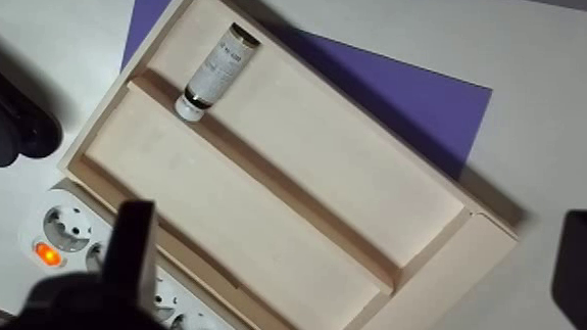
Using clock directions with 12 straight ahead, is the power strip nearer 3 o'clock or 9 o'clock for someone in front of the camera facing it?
3 o'clock
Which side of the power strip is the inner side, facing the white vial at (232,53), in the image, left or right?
right
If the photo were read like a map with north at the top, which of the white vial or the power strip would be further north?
the white vial
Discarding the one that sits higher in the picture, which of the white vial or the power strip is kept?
the power strip
